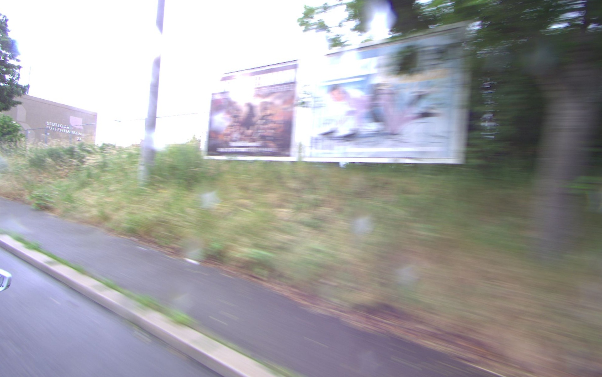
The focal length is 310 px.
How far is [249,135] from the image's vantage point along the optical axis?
31.1 feet

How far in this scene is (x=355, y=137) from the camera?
7.62 meters

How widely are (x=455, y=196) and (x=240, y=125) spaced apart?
21.6 feet

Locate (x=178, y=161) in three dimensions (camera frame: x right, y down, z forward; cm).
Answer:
(-357, -100, 894)

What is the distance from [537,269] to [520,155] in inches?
132

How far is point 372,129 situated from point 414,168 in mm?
1364

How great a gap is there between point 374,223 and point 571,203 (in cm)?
272

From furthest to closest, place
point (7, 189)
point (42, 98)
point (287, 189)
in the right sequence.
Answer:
point (42, 98) > point (7, 189) > point (287, 189)

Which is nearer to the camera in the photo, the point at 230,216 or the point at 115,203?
the point at 230,216

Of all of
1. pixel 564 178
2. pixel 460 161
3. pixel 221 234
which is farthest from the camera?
pixel 460 161

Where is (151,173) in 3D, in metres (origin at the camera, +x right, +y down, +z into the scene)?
(-4.11, -0.61, 8.42)

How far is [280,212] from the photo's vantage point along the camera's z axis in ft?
20.9

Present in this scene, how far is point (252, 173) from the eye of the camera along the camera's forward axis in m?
8.47

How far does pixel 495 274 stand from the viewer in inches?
157

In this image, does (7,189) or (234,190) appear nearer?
(234,190)

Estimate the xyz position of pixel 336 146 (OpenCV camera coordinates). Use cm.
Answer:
(88, -124, 791)

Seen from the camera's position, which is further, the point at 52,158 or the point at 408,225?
the point at 52,158

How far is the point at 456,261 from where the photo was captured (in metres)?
4.38

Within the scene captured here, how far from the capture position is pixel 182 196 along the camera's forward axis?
7537 mm

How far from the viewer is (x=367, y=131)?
7455 mm

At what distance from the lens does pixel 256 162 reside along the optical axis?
9.29 meters

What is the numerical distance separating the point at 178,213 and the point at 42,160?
893 cm

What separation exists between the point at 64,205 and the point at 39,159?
16.9ft
